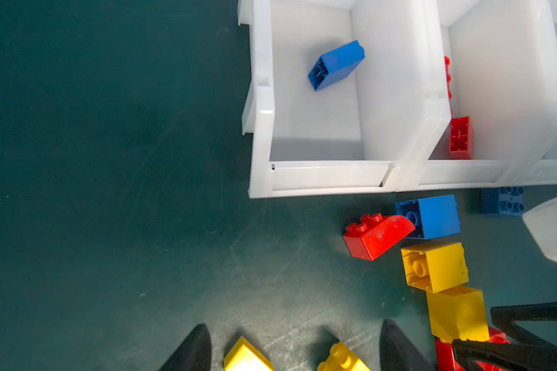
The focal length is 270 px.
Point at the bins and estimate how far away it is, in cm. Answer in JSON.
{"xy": [261, 82], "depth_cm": 14.8}
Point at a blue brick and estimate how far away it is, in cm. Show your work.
Location: (335, 65)
Edge pixels: (308, 78), (364, 51)
Size in pixels = sqrt((364 - 308)^2 + (78 - 51)^2) = 62 px
Physical size: about 5.0 cm
Depth = focal length * physical size / size in pixels = 270 * 5.0 / 62 = 21.8 cm
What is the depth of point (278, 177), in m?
0.178
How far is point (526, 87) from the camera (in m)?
0.224
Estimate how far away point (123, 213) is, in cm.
18.8
